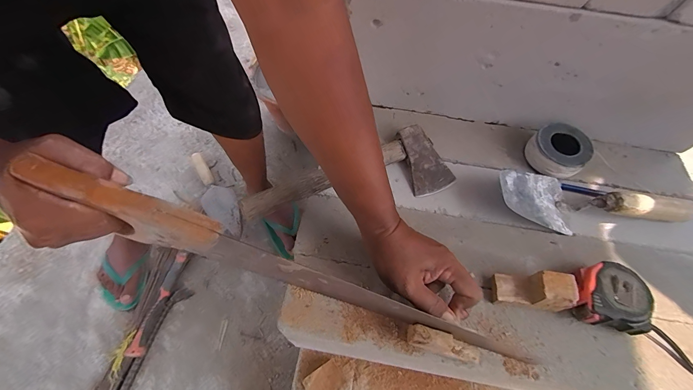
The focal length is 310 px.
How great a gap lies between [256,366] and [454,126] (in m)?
0.664

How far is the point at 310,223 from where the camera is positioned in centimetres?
45.5

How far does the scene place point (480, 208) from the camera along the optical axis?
47.2cm

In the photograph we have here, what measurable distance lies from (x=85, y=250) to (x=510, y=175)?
3.300ft

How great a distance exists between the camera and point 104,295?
0.776 m

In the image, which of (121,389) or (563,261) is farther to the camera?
(121,389)

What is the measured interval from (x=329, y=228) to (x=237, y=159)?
36.3 cm

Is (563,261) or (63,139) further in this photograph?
(563,261)

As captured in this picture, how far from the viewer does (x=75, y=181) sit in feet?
0.842

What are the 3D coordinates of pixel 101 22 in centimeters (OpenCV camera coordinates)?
(-55.9, -39.3, 71.5)

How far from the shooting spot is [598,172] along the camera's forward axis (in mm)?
518

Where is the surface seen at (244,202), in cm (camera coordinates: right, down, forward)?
(-14.3, 1.1, 43.8)

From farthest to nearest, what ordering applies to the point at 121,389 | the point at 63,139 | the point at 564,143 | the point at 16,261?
1. the point at 16,261
2. the point at 121,389
3. the point at 564,143
4. the point at 63,139

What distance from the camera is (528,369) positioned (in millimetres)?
362

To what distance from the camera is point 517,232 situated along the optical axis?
18.01 inches

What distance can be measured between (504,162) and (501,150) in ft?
0.080

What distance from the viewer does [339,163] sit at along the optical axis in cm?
31.6

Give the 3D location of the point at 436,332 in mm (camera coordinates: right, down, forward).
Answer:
(97, 148, 337)

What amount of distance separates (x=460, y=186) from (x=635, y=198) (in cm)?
23.5

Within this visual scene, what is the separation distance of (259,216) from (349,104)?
219 mm

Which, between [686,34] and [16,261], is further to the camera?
[16,261]

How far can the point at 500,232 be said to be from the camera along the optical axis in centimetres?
45.4

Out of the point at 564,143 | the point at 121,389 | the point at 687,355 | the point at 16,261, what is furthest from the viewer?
the point at 16,261
